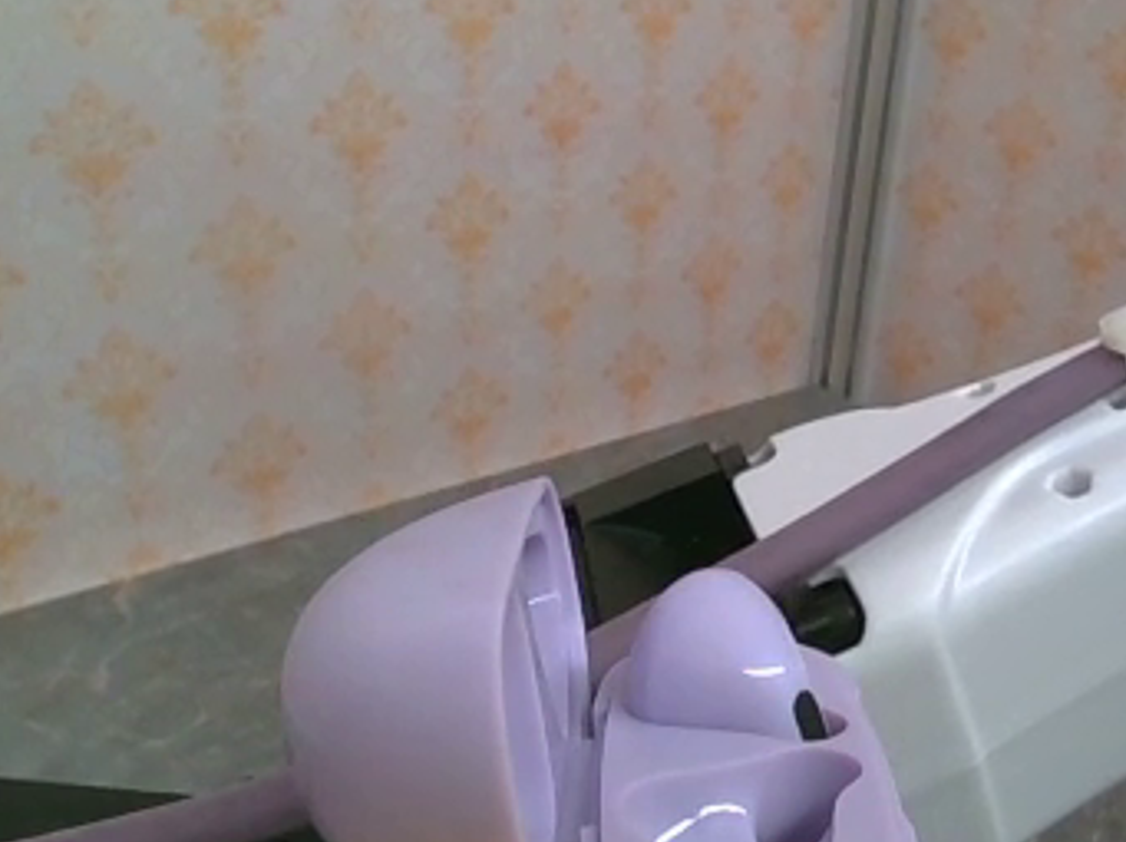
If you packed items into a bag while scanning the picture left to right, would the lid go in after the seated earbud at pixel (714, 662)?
No.

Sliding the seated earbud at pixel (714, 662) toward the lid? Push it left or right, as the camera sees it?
Left.

